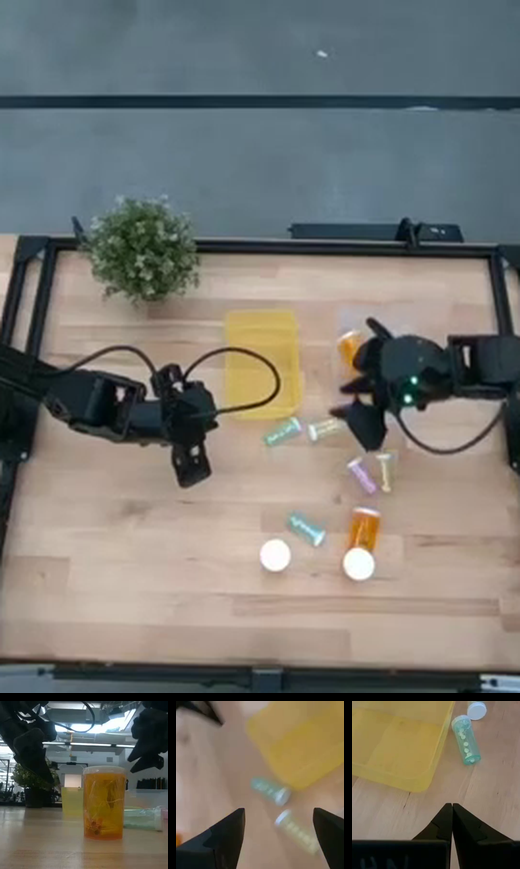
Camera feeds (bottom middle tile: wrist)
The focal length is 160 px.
- Distance of the slim teal vial @ (269, 790) from the lens?
a) 0.404 m
b) 0.145 m
c) 0.242 m
d) 0.674 m
- c) 0.242 m
- Does the slim teal vial @ (269, 790) fit in 0.06 m of space side to side?
a) No
b) Yes
- b) Yes
